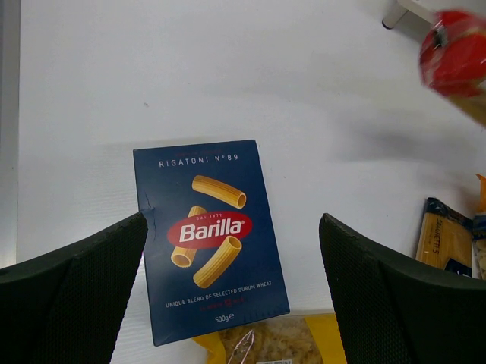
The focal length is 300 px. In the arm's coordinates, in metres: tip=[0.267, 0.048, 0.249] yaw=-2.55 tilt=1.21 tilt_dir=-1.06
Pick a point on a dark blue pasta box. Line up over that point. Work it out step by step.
Dark blue pasta box: pixel (209, 235)
Going straight down, the gripper lands at: (203, 249)
Offset right in the image ~ 0.005 m
Offset up in the image ~ 0.015 m
Image right, in the arm's axes = (cos(yaw), sin(yaw)) = (cos(-2.55), sin(-2.55)) = (-0.830, -0.558)
Image up, in the arm's axes = (-sin(yaw), cos(yaw)) = (0.558, -0.830)
Move = offset right * image right + offset up * image up = 0.005 * (-0.830, -0.558) + 0.015 * (0.558, -0.830) = (0.004, -0.015) m
Goal = tip + move = (0.267, 0.048) + (0.004, -0.015) = (0.271, 0.033) m
Distance to move = sqrt(0.004**2 + (-0.015)**2) = 0.016 m
Lined up before the move (within 0.02 m)? 0.016 < 0.02, so yes
